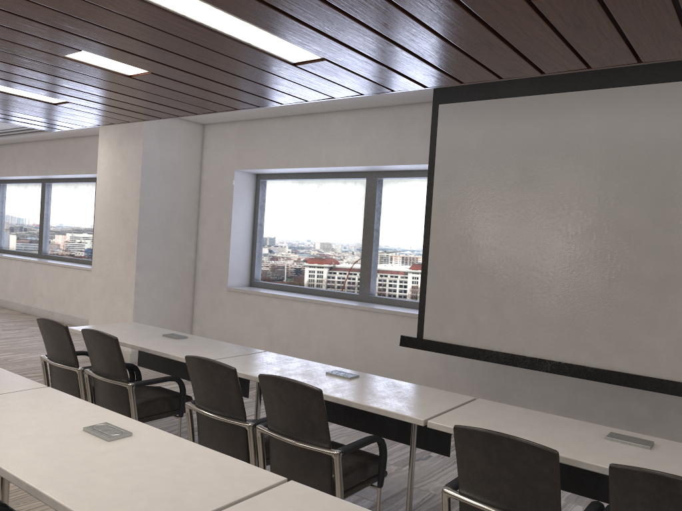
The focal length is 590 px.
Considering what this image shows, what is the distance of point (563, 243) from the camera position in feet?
13.8

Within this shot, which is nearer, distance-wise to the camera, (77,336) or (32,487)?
(32,487)

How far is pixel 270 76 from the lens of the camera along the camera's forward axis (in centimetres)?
334

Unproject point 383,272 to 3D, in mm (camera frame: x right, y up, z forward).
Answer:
(455, -180, 6348)

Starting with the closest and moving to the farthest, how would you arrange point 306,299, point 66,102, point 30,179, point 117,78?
point 117,78 → point 66,102 → point 306,299 → point 30,179

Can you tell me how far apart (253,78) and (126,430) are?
6.82 feet

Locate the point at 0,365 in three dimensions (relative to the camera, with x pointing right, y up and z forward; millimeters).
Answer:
(-3644, -1179, 6330)

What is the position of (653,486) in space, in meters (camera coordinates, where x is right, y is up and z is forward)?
(0.93, -0.69, 1.77)

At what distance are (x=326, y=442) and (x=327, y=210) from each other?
442cm

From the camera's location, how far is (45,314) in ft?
31.6

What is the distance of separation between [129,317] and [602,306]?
511cm

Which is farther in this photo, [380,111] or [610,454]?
[380,111]

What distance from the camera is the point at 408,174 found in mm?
6126

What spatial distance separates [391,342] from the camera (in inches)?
227

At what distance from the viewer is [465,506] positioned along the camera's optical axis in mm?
2215

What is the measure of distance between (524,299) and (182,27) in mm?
3014

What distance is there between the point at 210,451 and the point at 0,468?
65cm

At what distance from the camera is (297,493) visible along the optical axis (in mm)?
1800

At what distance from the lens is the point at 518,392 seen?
5.02m

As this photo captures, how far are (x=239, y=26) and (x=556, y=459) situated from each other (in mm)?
2137

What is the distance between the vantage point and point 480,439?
208cm

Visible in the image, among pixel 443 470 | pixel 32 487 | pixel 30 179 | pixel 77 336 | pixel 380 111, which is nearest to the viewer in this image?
pixel 32 487

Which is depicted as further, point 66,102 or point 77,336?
point 77,336
